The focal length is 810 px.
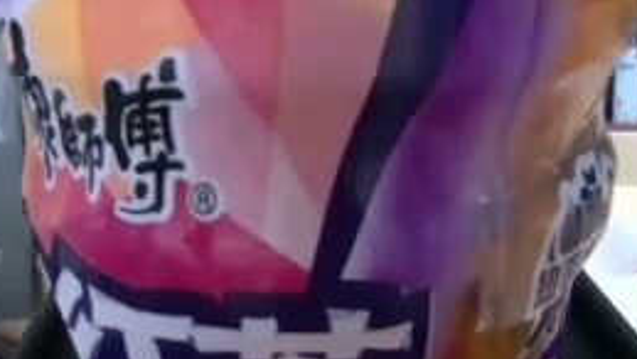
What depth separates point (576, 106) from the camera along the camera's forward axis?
2.76 inches

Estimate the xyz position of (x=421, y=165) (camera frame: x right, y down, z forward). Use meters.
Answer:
(0.008, -0.001, 0.064)

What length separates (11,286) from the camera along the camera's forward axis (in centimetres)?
45.3

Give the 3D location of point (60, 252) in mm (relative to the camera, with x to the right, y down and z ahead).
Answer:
(-24, 7, 72)

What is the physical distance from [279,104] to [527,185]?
0.023 m

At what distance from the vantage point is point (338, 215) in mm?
64

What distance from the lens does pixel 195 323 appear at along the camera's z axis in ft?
0.223

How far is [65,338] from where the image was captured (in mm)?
95

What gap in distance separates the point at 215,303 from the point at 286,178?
13mm

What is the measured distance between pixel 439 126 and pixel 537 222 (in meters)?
0.015

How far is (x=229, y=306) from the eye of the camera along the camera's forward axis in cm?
6.7

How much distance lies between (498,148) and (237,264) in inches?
0.90

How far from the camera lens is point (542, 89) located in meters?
0.066

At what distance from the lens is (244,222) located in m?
0.064

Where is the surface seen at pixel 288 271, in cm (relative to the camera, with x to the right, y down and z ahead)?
(-0.3, 0.8, 6.6)

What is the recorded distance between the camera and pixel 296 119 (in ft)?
0.201
